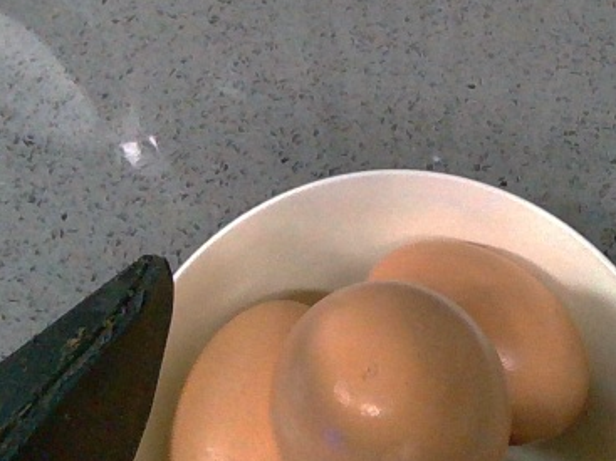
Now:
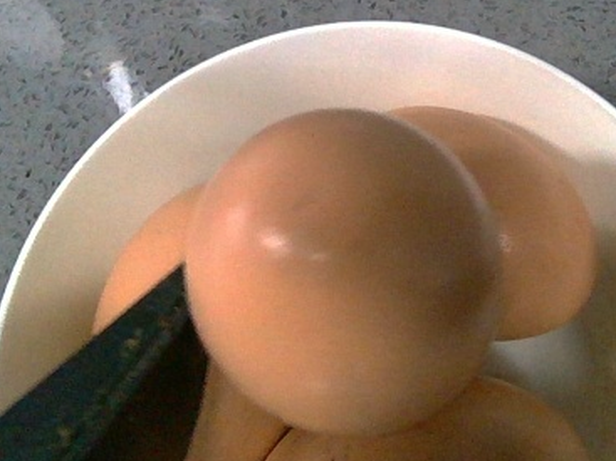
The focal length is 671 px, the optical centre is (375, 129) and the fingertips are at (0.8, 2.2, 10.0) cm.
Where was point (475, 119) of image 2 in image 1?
[480, 252]
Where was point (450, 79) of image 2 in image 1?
[460, 217]
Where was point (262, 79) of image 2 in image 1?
[306, 219]
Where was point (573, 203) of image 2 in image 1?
[566, 330]
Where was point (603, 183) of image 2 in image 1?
[592, 311]
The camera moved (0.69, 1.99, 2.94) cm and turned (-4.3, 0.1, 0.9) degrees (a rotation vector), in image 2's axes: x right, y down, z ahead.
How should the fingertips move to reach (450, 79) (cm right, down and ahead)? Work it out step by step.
In image 1: (460, 217)
Lens distortion: small
Corrected for the turn = (460, 217) rotated by (4.3, -0.1, -0.9) degrees = (459, 165)
Parallax in y = 165 − 79 = 86 px
Pixels from centre = 165 − 129 = 36 px
Depth = (focal length × move down − pixels from centre × move ahead) ÷ parallax = (671 × 1.99 − 36 × 2.94) ÷ 86 = (1335.29 − 105.84) ÷ 86 = 1229.45 ÷ 86 = 14.3 cm
Right of the camera = (x − centre x) × depth ÷ focal length = (450 − 375) × 14.3 ÷ 671 = 1.6 cm
Down from the camera = (y − centre y) × depth ÷ focal length = (79 − 129) × 14.3 ÷ 671 = -1.1 cm
Offset = (right, down, depth) − fingertips = (1.6, -1.1, 14.3) − (0.8, 2.2, 10.0) = (0.8, -3.3, 4.3) cm
Is that point where the fingertips would close? no
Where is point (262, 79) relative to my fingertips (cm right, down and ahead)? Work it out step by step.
In image 1: (306, 219)
Lens distortion: small
Corrected for the turn = (306, 219) rotated by (4.3, -0.1, -0.9) degrees = (306, 169)
Parallax in y = 169 − 79 = 90 px
Pixels from centre = 169 − 129 = 40 px
Depth = (focal length × move down − pixels from centre × move ahead) ÷ parallax = (671 × 1.99 − 40 × 2.94) ÷ 90 = (1335.29 − 117.6) ÷ 90 = 1217.69 ÷ 90 = 13.5 cm
Right of the camera = (x − centre x) × depth ÷ focal length = (262 − 375) × 13.5 ÷ 671 = -2.3 cm
Down from the camera = (y − centre y) × depth ÷ focal length = (79 − 129) × 13.5 ÷ 671 = -1.0 cm
Offset = (right, down, depth) − fingertips = (-2.3, -1.0, 13.5) − (0.8, 2.2, 10.0) = (-3.1, -3.2, 3.5) cm
Is that point where the fingertips would close? no
